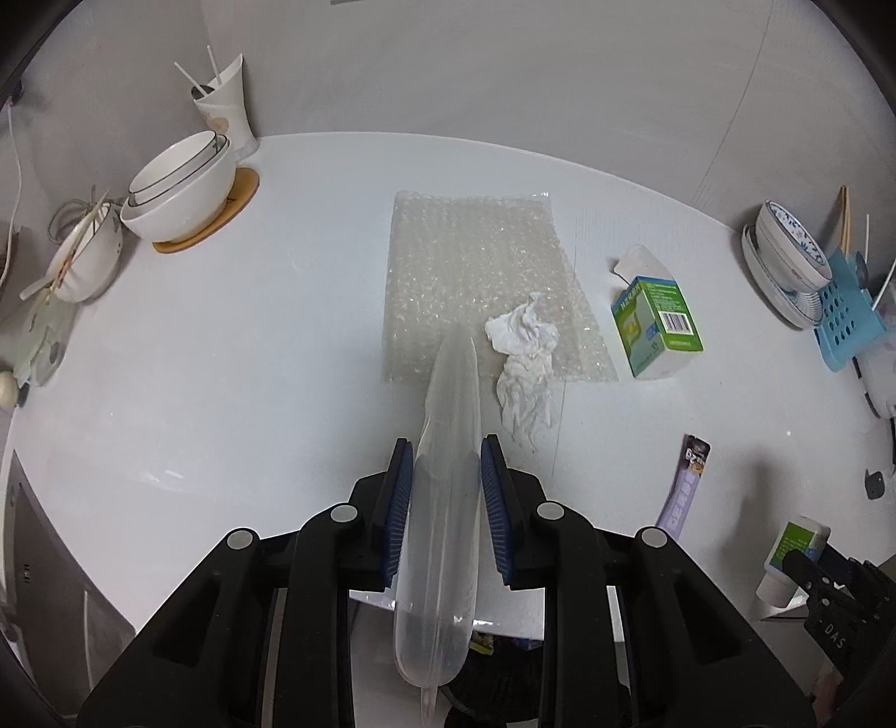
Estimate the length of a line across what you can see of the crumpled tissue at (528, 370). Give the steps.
Physical span ~ 9.5 cm
Opposite edges: (517, 307), (540, 430)
Span in pixels = sqrt((540 - 517)**2 + (430 - 307)**2) = 125 px
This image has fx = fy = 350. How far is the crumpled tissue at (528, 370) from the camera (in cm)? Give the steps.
Depth = focal length * physical span / span in pixels = 350 * 9.5 / 125 = 26.6 cm
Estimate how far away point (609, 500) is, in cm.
21.9
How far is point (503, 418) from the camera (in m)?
0.25
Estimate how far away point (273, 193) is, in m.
0.38
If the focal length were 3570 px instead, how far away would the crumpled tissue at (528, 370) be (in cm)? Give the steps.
Depth = focal length * physical span / span in pixels = 3570 * 9.5 / 125 = 271.3 cm
